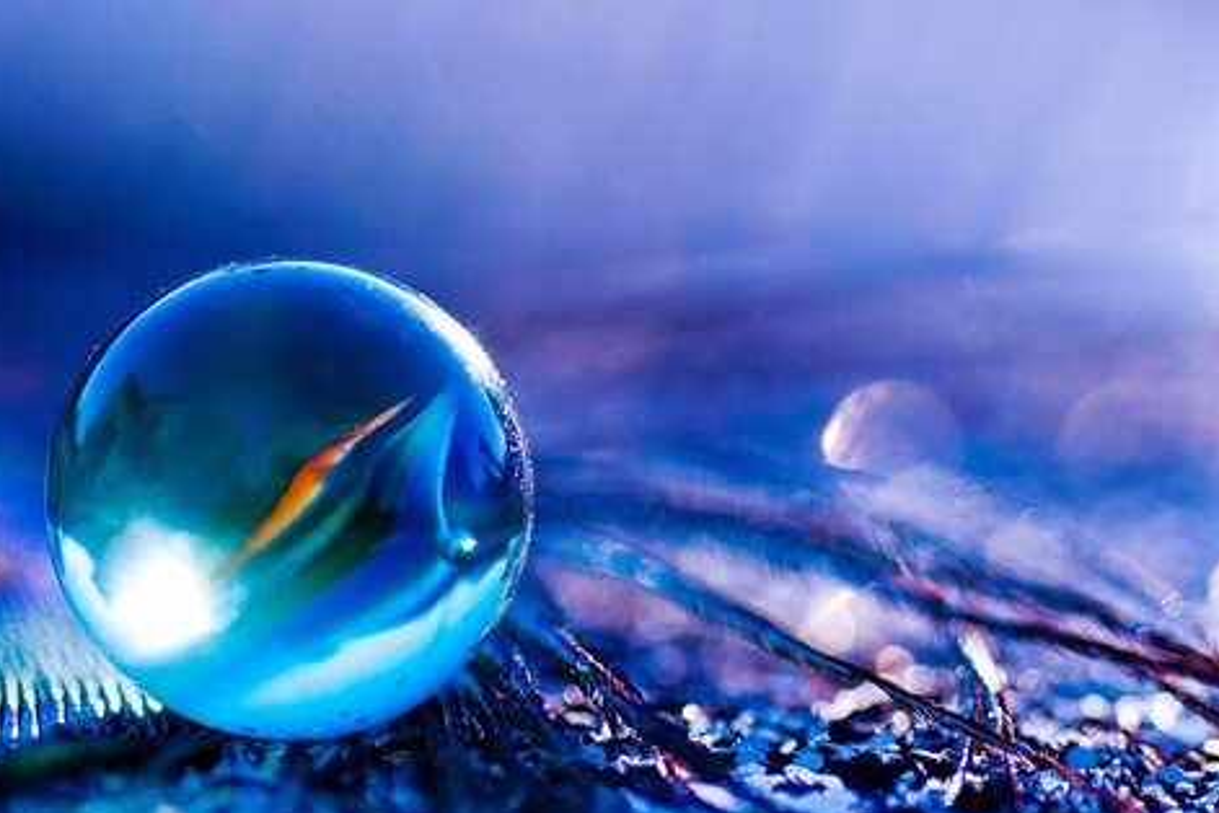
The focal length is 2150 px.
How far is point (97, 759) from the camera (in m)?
0.07
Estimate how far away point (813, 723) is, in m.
0.08
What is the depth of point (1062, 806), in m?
0.08
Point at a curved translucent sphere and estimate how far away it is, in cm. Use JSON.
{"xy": [291, 501], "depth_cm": 7.0}
